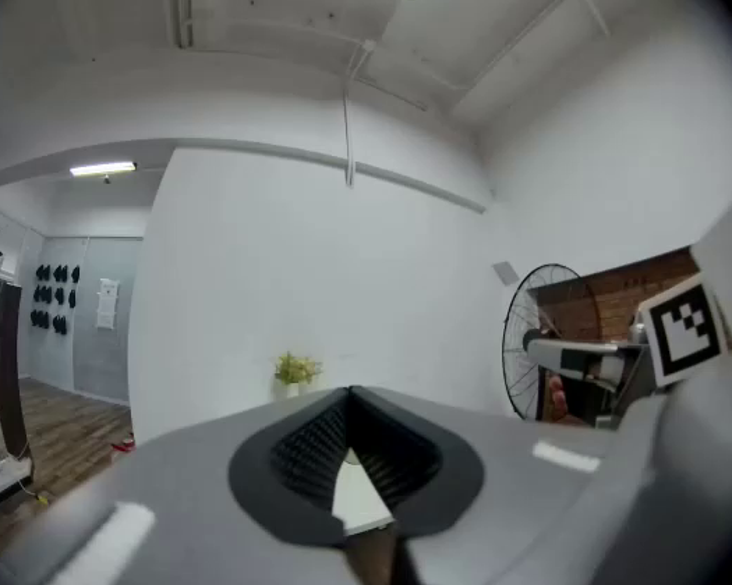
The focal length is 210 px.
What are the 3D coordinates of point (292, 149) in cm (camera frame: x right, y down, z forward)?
(-37.8, -77.2, 94.5)

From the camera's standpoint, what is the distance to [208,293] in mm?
721

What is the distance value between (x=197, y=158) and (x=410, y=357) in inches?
60.37

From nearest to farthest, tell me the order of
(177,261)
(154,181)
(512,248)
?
(177,261) → (154,181) → (512,248)

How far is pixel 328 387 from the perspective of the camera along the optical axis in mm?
879

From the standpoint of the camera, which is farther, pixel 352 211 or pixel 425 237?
pixel 425 237

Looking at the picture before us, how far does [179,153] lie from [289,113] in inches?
26.63

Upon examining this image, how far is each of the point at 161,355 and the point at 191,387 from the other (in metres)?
0.18

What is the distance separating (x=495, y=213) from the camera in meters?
1.67

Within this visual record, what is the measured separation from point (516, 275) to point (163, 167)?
8.214ft

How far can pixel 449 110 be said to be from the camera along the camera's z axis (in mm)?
1545

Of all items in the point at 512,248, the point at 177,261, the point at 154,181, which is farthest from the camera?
the point at 512,248

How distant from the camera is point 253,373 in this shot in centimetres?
75.1

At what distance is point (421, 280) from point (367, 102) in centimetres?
138.6

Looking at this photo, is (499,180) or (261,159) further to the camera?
(499,180)

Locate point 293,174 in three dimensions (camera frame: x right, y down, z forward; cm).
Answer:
(-36.7, -62.1, 96.4)

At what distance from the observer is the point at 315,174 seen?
101.8 centimetres

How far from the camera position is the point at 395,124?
1312 millimetres

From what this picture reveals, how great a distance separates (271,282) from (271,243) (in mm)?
182

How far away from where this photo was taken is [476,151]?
175.4cm

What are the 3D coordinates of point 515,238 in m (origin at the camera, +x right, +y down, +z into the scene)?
(1.213, -0.422, 1.518)

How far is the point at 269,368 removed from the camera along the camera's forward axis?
785 mm

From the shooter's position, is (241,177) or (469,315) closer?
(241,177)
